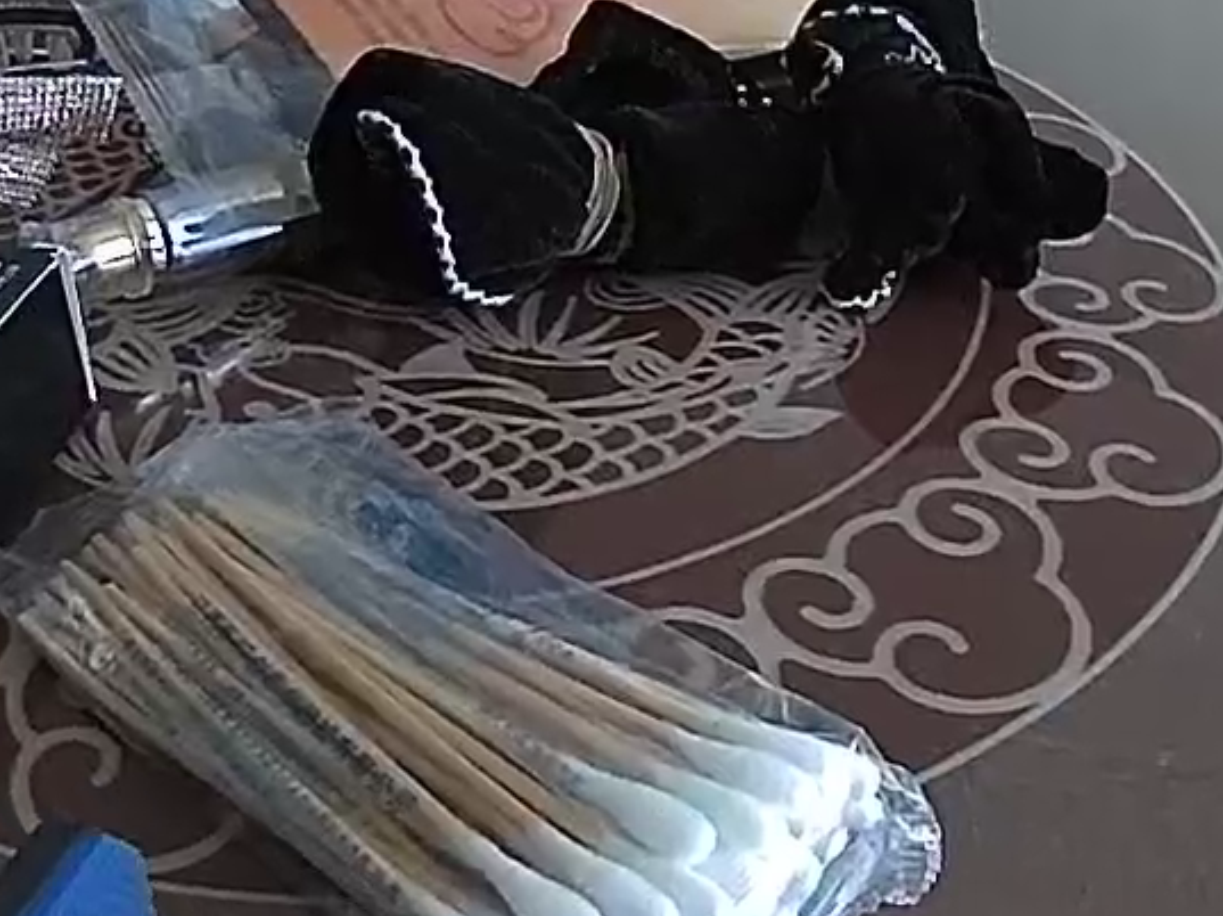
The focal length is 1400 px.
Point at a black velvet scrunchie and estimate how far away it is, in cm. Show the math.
Location: (704, 187)
Edges: (314, 205), (1032, 125)
Size in pixels = sqrt((1032 - 314)**2 + (205 - 125)**2) = 722 px
Physical size ~ 13.7 cm
Depth = focal length * physical size / size in pixels = 1400 * 13.7 / 722 = 26.6 cm
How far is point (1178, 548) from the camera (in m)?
0.23
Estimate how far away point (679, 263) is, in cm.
27.7
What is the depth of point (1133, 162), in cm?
33.8
